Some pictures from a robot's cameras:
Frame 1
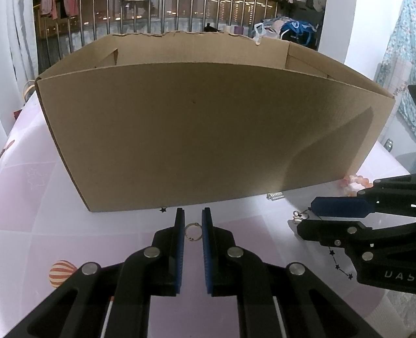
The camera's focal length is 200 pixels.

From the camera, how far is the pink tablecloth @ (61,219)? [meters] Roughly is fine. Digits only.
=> 0.13
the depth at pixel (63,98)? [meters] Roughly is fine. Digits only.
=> 0.08
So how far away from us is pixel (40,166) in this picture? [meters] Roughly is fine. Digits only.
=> 0.17
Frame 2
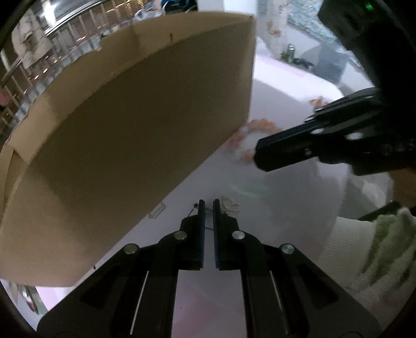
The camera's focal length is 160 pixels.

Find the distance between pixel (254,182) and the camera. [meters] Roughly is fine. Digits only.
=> 0.14
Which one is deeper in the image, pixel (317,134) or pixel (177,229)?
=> pixel (177,229)
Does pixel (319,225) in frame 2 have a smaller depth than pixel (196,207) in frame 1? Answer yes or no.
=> Yes
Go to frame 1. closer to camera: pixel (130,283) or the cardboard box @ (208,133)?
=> pixel (130,283)
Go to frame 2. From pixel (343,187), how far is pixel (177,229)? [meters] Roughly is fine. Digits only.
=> 0.17
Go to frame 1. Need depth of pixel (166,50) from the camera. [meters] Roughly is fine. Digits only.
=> 0.25
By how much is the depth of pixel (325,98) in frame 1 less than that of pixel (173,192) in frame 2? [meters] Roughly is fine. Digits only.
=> 0.03
